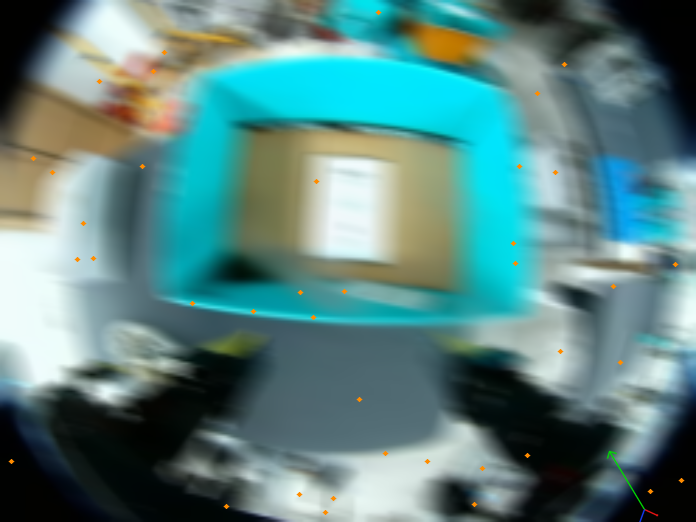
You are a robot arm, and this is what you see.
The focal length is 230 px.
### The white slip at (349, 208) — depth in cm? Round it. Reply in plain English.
35 cm from the camera.

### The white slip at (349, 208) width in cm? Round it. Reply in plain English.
11 cm, roughly.

